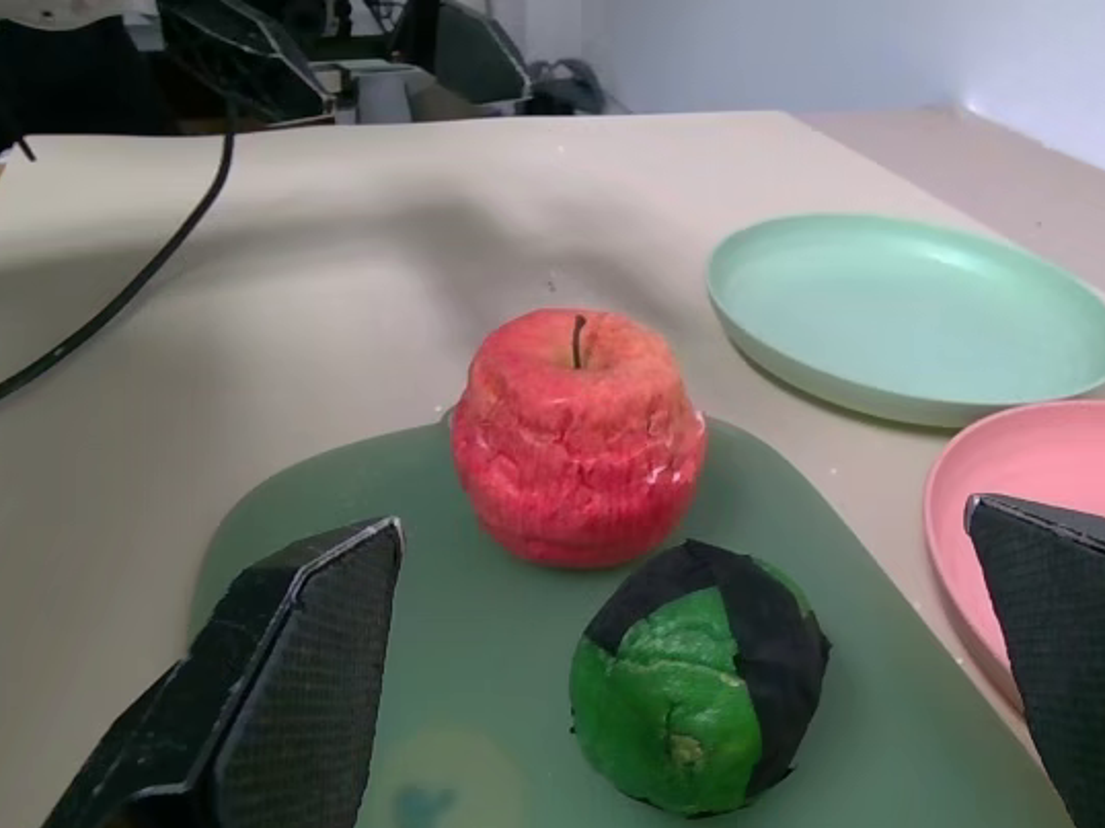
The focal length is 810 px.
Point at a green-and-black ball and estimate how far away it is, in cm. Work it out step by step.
Location: (703, 658)
Edge pixels: (645, 800), (747, 558)
Size in the image = sqrt((747 - 645)^2 + (800 - 558)^2) = 263 px
True size ≈ 6.2 cm
Distance = focal length * true size / size in the image = 810 * 6.2 / 263 = 19.1 cm
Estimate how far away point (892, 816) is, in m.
0.199
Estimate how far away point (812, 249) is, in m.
0.465
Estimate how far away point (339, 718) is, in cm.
7.8
